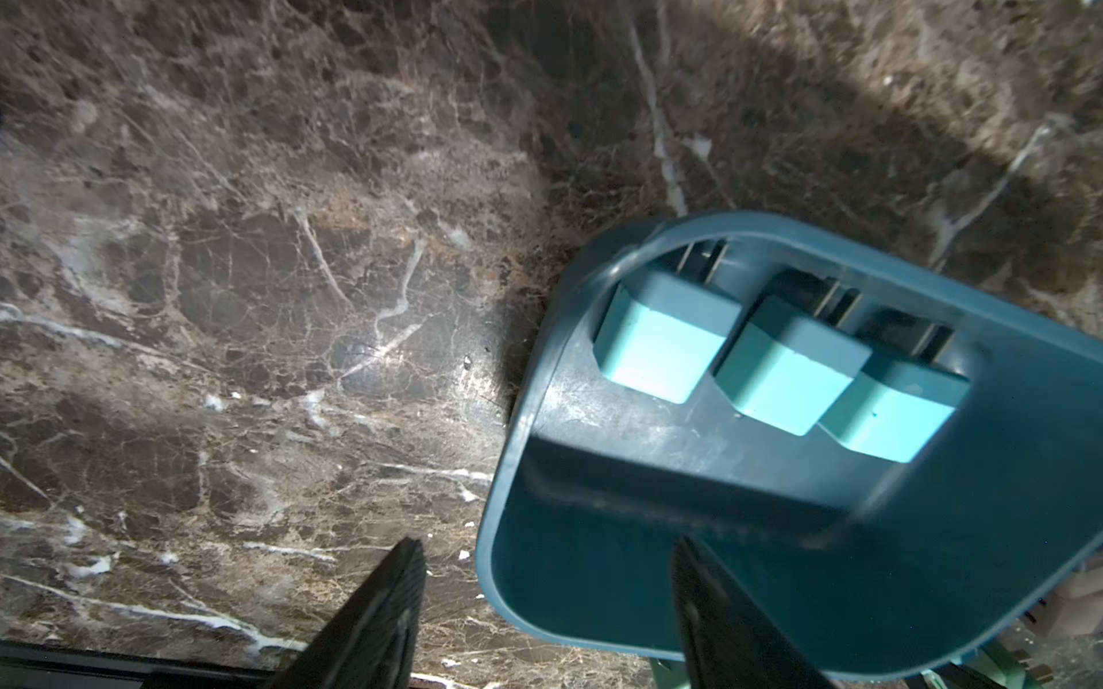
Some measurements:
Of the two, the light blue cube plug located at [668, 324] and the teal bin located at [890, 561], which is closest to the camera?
light blue cube plug

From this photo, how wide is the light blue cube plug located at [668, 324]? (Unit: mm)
44

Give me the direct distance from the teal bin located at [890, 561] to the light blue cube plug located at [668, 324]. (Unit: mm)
194

